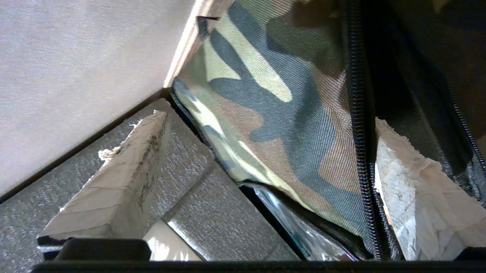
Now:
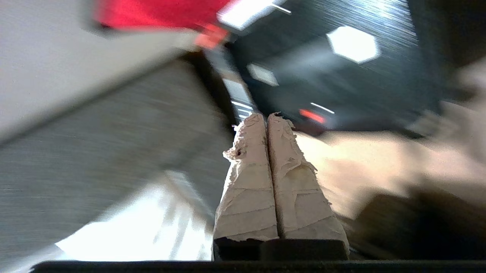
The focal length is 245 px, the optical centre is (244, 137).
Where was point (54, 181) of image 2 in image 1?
[21, 257]
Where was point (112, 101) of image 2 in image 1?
[81, 154]
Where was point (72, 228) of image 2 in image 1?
out of view
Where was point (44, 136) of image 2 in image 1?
[6, 207]
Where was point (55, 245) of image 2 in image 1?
out of view
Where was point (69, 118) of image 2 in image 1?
[33, 182]
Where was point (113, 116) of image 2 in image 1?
[84, 172]
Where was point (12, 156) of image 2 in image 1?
out of view
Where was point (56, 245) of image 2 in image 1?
out of view
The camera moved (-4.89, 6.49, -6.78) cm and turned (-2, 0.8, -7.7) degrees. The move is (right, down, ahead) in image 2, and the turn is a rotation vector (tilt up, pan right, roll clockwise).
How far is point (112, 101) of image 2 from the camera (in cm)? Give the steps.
Same point in image 1: (81, 154)
Lens distortion: small
With the camera's turn undone = (81, 154) rotated by (2, -0.8, 7.7) degrees = (76, 123)
Shift in x = 76 − 112 = -36 px
Pixels from centre = 76 − 244 = -168 px
Depth = (focal length × move right − pixels from centre × move ahead) / shift = (245 × (-4.89) − (-168) × (-6.78)) / (-36) = (-1198.05 − 1139.04) / (-36) = -2337.09 / (-36) = 64.9 cm
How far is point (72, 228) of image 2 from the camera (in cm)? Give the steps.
Same point in image 1: out of view, so can't triangulate
Depth by eye ≈ 59.7 cm
